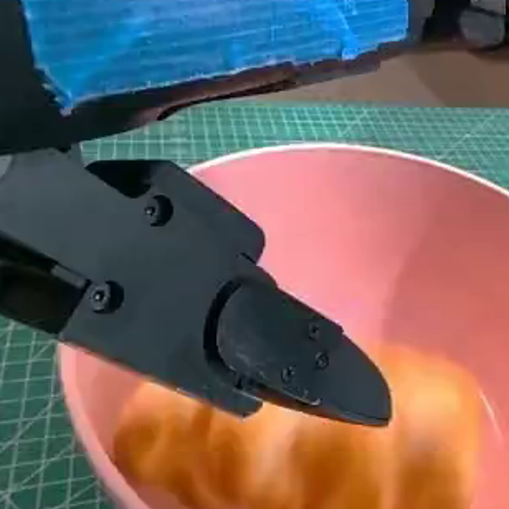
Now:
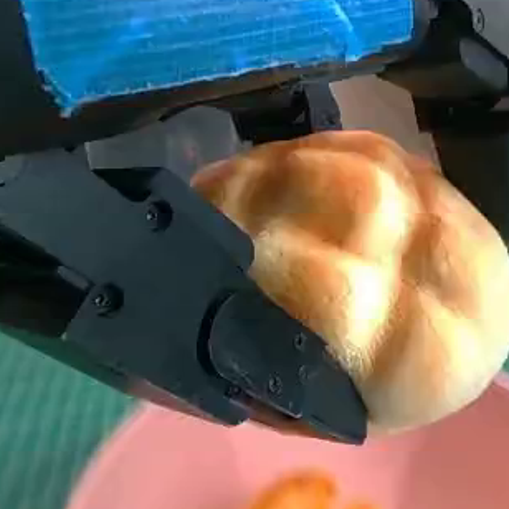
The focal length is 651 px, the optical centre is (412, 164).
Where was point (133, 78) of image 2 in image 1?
on the gripper
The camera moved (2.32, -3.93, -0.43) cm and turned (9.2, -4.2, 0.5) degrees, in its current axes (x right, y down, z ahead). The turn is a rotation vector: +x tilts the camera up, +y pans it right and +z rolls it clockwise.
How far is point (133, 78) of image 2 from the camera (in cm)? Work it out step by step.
In image 1: it moves with the camera, so can't triangulate
Depth by eye ~ 6.0 cm
